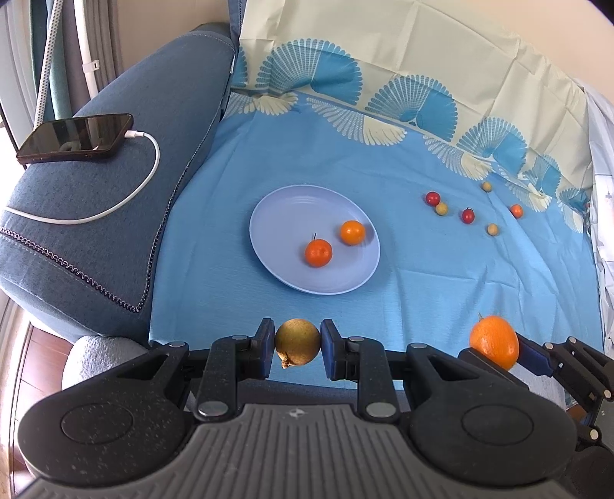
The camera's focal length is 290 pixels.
- 0.1 m: is the pale blue plate wider than that? (Y/N)
- Y
- Would you say the pale blue plate or the phone is farther from the camera?
- the pale blue plate
- Report the depth value at the yellow-brown round fruit. Answer in m.
- 0.129 m
